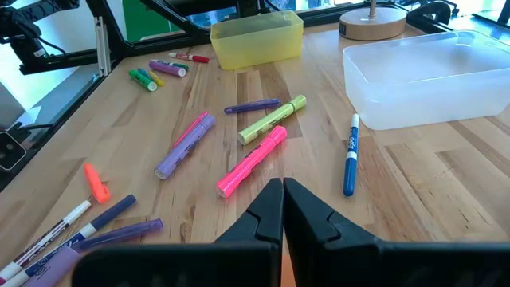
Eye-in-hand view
Operator: Looking through the wrist camera, on which side of the gripper would you not find the pink marker at (227,184): left or right?
Robot: right
Operator: Packing a shelf left to right in the order shown in the photo, does the blue-ended marker at (349,178) go in after or before the pink marker at (227,184)?
Robot: after
Operator: Which would be the incorrect pick if the instruction was 'take the one on the right in this view', the blue-ended marker at (349,178) or the purple marker at (167,166)?
Robot: the purple marker
Operator: Would shifting the gripper slightly rightward, as seen by the camera, bring it nearer to the purple marker at (167,166)?
Robot: no
